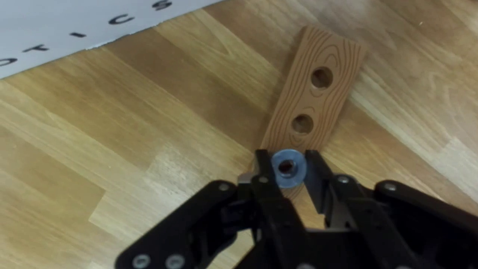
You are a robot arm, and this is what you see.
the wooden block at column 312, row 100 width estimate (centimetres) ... 4.0
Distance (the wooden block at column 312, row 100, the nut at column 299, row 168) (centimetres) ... 4.3
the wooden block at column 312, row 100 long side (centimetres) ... 7.4
